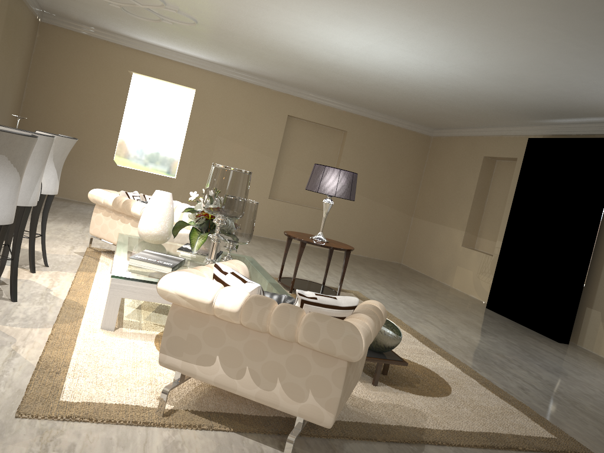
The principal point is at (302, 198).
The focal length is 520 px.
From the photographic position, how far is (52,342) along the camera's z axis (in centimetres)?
243

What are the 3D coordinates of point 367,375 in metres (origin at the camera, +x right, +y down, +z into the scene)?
(0.37, 1.02, 3.00)

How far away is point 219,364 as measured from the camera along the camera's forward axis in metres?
2.02

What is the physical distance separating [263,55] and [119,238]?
9.45 ft

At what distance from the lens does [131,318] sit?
9.89 feet

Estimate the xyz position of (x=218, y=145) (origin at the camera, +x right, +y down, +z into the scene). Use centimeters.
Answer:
(-125, -79, 782)

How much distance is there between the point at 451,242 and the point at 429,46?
4.05 meters

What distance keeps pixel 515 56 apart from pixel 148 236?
125 inches

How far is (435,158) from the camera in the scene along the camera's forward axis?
8.70 metres

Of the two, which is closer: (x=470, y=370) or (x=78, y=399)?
(x=78, y=399)

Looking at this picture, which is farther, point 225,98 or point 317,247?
point 317,247

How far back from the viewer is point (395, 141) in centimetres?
870

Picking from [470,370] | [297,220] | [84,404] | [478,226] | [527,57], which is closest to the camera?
[84,404]

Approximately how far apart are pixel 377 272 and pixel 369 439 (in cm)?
514

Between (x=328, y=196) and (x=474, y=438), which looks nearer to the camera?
(x=474, y=438)

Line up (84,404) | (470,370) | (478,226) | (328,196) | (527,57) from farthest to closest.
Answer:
1. (478,226)
2. (328,196)
3. (527,57)
4. (470,370)
5. (84,404)

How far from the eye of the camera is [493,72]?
187 inches

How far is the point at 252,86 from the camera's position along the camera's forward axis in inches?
310

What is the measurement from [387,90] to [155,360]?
16.3ft

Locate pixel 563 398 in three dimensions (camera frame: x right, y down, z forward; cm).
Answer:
(174, 133, 348)

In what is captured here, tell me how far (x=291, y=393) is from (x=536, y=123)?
5.67 metres

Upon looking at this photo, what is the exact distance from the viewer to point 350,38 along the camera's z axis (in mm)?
4742

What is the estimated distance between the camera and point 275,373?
76.9 inches
